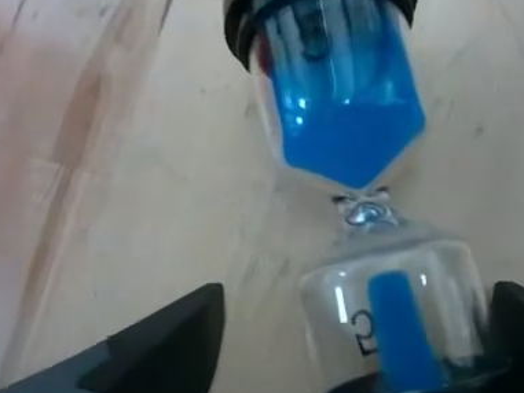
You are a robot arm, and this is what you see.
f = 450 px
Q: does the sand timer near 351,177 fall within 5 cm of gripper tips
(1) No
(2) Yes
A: 2
